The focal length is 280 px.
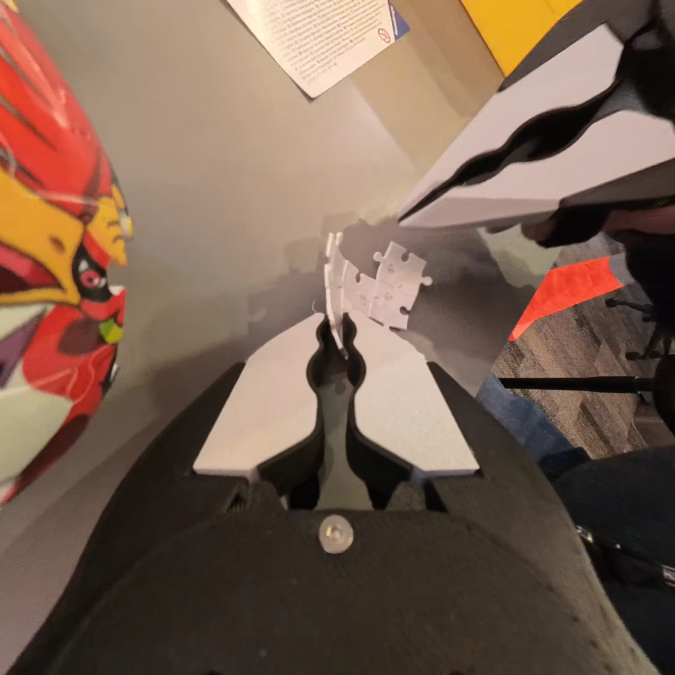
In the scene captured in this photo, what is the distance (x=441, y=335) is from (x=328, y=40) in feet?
0.712

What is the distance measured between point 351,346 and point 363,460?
4.2 centimetres

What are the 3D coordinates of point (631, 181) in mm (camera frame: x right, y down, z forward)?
(115, -61, 111)

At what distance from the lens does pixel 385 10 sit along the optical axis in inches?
9.03

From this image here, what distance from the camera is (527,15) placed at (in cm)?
26.3

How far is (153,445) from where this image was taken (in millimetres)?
68

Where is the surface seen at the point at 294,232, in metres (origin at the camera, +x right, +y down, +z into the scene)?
(-0.024, -0.059, 0.158)

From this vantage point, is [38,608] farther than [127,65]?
No

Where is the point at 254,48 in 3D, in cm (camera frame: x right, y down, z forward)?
(-4.9, -17.0, 16.7)

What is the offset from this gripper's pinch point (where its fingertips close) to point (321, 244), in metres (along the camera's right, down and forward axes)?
(-0.010, -0.044, 0.022)

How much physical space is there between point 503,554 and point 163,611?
0.053 meters

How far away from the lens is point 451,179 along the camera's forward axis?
0.131 m

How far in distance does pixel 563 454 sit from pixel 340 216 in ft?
0.973

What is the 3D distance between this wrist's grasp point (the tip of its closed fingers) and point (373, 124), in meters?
0.154

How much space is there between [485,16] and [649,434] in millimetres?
2786

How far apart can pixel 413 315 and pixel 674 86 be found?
0.140 m

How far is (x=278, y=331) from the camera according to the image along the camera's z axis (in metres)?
0.144

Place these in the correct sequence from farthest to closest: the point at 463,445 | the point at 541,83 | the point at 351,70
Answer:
the point at 351,70 > the point at 541,83 > the point at 463,445

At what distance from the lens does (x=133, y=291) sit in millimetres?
119

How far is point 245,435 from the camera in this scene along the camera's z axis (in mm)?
71

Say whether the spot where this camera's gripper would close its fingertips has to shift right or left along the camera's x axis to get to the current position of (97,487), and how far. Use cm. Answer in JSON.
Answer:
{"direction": "left", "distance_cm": 8.7}

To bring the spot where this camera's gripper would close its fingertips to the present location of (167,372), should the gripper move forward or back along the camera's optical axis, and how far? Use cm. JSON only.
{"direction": "back", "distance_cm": 2.4}

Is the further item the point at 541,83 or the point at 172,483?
the point at 541,83

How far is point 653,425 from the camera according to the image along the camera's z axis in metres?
1.931

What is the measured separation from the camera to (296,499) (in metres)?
0.134

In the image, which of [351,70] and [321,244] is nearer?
[321,244]

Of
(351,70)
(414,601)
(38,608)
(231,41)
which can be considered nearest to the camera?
(414,601)
